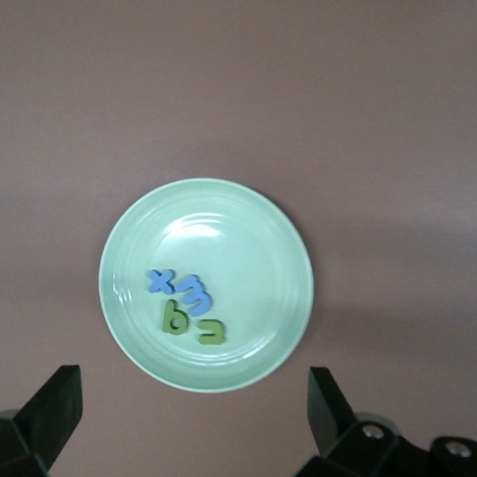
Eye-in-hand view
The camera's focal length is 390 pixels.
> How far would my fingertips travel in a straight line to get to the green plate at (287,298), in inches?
The fingertips are 8.3in from the green plate at (287,298).
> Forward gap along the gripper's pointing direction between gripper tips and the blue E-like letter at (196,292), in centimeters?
About 20.8cm, forward only.
